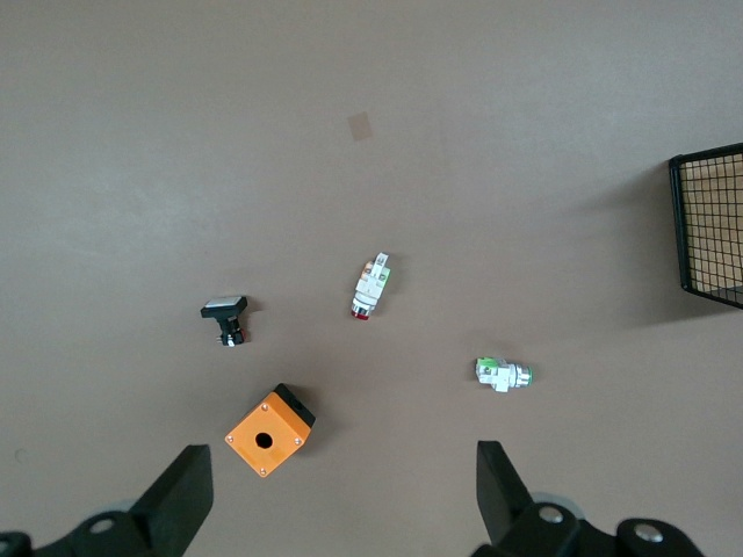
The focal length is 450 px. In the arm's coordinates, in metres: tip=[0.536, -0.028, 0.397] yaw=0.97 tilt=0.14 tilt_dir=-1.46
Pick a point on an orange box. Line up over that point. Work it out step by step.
Orange box: at (274, 429)
Going straight down, the gripper lands at: (402, 273)
Offset right in the image ≈ -0.155 m
Offset up in the image ≈ -0.184 m
Image right, in the arm's axes = (cos(yaw), sin(yaw)) = (cos(0.97), sin(0.97)) = (0.565, 0.825)
Image up, in the arm's axes = (-sin(yaw), cos(yaw)) = (-0.825, 0.565)
Move = offset right × image right + offset up × image up = -0.155 × (0.565, 0.825) + (-0.184) × (-0.825, 0.565) = (0.064, -0.232) m
Goal = tip + move = (0.536, -0.028) + (0.064, -0.232) = (0.600, -0.260) m
Distance to move = √(0.064² + (-0.232)²) = 0.241 m
Lined up before moving (within 0.02 m)? 0.241 ≥ 0.02, so no
